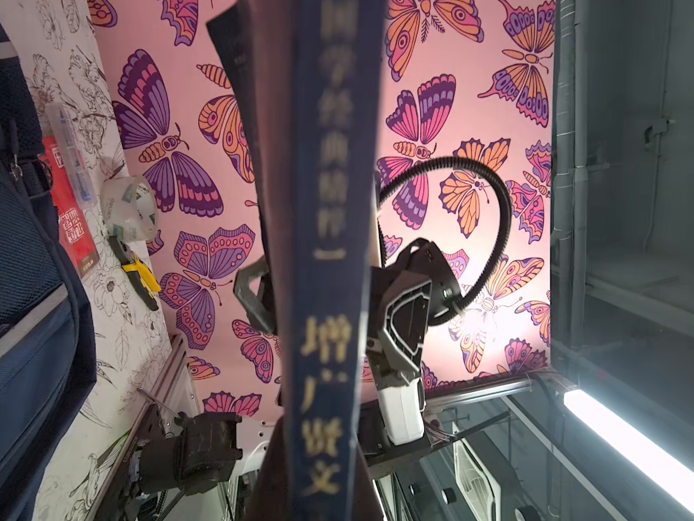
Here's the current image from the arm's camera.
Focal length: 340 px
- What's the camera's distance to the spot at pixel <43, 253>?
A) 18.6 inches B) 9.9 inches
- B)
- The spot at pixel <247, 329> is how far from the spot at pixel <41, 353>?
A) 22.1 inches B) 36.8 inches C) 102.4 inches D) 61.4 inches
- A)
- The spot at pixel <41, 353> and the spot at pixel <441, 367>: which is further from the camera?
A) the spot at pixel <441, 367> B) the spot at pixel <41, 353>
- A)
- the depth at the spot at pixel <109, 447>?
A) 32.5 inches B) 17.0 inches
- B)
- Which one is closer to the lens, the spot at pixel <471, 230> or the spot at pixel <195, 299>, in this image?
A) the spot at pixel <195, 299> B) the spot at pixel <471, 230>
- A)
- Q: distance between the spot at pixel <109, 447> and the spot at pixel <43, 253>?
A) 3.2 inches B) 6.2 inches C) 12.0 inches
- C)
